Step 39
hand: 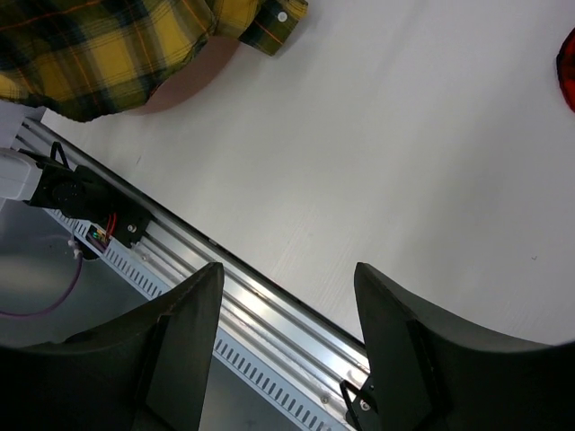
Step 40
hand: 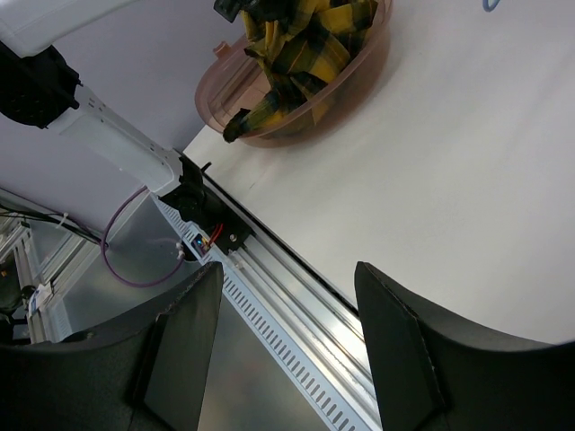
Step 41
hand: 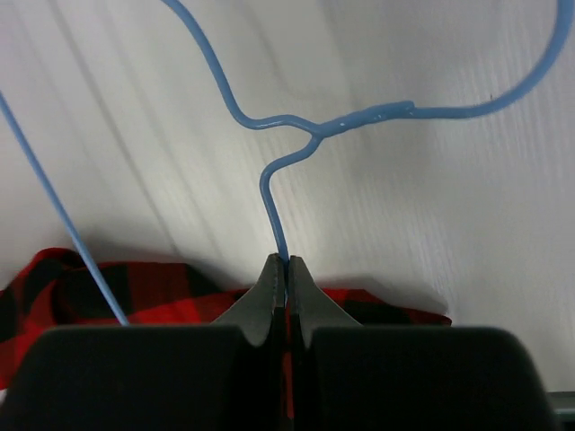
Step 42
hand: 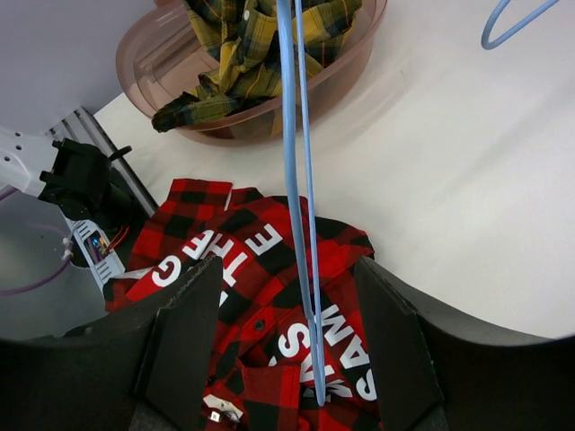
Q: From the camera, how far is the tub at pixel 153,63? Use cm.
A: Looking through the camera, the tub at pixel 153,63 is about 64 cm away.
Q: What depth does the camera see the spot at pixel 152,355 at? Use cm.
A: Relative to the camera, the spot at pixel 152,355 sits at a depth of 8 cm.
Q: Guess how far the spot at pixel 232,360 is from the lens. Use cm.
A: The spot at pixel 232,360 sits 39 cm from the camera.
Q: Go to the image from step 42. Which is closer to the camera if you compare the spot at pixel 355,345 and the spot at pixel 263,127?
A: Of the spot at pixel 263,127 and the spot at pixel 355,345, the one nearer the lens is the spot at pixel 355,345.
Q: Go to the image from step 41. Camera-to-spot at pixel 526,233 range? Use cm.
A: In camera coordinates, the spot at pixel 526,233 has a depth of 19 cm.
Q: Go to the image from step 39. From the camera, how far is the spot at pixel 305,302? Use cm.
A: Along the camera's viewing axis, the spot at pixel 305,302 is 47 cm out.
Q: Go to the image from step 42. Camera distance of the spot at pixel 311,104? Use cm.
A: The spot at pixel 311,104 has a depth from the camera of 52 cm.
